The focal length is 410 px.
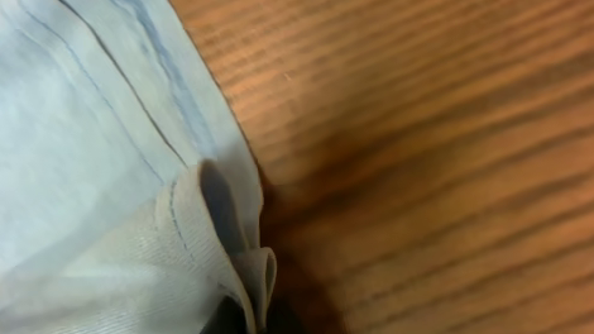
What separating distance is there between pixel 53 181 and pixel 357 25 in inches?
4.10

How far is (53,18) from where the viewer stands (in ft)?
0.383

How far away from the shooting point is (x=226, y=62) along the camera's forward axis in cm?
12.2

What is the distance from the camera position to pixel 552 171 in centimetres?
12.4

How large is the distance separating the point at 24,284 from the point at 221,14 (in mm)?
107

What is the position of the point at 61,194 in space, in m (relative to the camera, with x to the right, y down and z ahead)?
(-0.074, 0.009, 0.122)

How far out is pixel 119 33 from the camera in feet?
0.391

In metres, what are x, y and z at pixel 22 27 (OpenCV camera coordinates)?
(-0.084, -0.043, 0.116)

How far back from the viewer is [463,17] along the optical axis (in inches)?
4.75

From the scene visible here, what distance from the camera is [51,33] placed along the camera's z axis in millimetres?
117

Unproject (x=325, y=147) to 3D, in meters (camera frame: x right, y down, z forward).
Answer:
(0.008, -0.006, 0.124)

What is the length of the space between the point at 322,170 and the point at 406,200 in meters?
0.026

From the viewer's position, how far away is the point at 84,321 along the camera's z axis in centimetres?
12.3

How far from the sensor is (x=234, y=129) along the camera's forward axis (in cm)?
12.3

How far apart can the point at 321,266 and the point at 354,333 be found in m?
0.023

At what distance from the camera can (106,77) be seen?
0.120 metres

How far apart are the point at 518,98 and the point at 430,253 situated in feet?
0.167
